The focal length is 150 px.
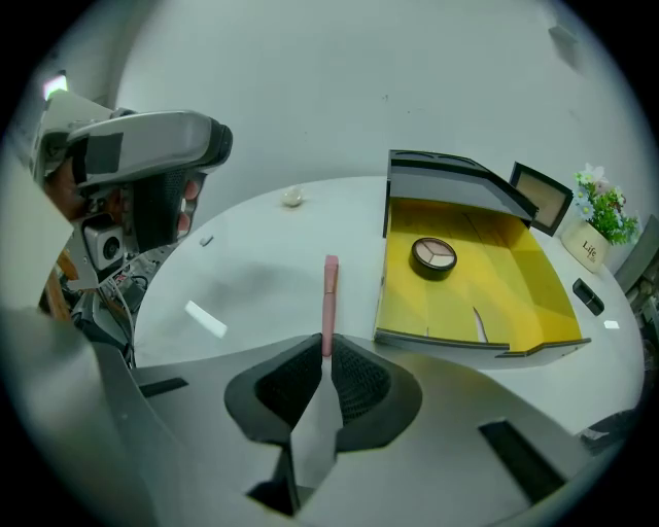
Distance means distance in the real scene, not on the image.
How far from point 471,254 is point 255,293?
0.271 m

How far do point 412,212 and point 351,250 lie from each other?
0.129 m

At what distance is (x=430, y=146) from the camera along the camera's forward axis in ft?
1.033

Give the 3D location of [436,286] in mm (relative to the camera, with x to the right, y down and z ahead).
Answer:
(109, 26, 139)

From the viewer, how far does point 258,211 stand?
344 millimetres

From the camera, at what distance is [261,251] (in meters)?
0.229

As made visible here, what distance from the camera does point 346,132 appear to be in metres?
0.367

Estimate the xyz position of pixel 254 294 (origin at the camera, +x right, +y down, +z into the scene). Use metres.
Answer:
(-0.088, 0.040, 0.171)

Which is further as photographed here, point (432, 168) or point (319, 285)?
point (432, 168)

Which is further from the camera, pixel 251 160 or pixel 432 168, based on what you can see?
pixel 251 160

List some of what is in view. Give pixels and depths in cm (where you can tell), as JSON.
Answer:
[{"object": "yellow tray", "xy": [515, 278]}, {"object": "white strip", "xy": [205, 319], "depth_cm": 15.3}, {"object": "round compact", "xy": [434, 257], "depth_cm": 14.3}, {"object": "slim pink makeup stick", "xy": [330, 297]}]

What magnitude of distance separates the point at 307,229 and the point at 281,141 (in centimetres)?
41.3

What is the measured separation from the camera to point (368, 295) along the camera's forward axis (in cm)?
15.2

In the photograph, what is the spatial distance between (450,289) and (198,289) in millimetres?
324

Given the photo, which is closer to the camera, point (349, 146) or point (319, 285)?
point (319, 285)

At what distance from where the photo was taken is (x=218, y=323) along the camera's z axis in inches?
5.82

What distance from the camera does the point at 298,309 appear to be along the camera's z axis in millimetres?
152

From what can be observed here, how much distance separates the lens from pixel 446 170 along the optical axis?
0.731 ft
